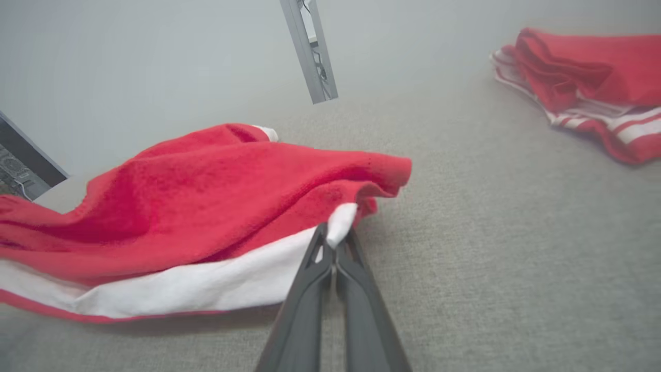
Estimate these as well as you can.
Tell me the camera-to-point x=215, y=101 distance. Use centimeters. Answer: 68.5
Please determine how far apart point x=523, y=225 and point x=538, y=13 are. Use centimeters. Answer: 65.4
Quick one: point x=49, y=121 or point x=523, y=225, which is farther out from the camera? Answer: point x=49, y=121
